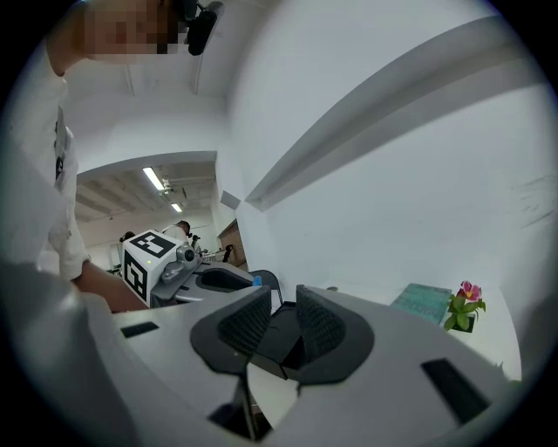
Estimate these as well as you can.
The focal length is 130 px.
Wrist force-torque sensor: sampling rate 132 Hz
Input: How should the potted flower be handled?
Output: Grip it gently by the pot and keep it upright so the petals and leaves aren't crushed.
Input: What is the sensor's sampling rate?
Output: 132 Hz
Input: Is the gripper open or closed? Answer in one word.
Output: Open
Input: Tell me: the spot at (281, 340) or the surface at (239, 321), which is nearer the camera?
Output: surface at (239, 321)
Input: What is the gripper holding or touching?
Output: The gripper doesn't appear to be holding anything.
